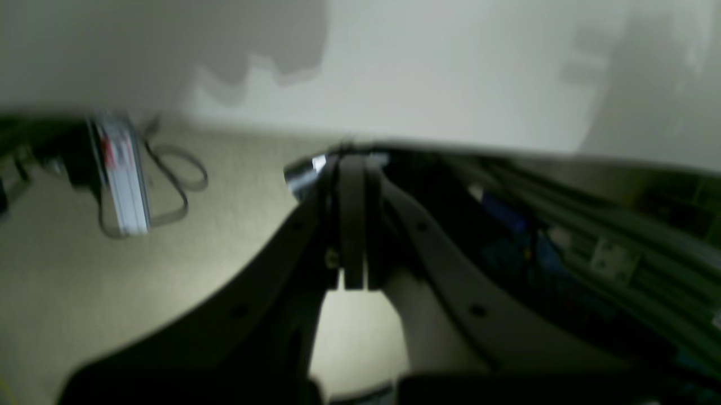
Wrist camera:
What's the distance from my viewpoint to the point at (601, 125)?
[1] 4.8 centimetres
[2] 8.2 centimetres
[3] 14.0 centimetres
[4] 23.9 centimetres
[4]
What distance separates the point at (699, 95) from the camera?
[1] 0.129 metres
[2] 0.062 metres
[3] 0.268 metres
[3]
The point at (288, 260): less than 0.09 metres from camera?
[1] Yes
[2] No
[1]
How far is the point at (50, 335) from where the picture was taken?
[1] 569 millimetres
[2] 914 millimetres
[2]
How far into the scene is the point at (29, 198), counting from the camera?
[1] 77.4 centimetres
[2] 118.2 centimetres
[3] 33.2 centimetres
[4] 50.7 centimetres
[1]
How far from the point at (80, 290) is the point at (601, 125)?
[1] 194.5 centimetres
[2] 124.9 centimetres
[2]
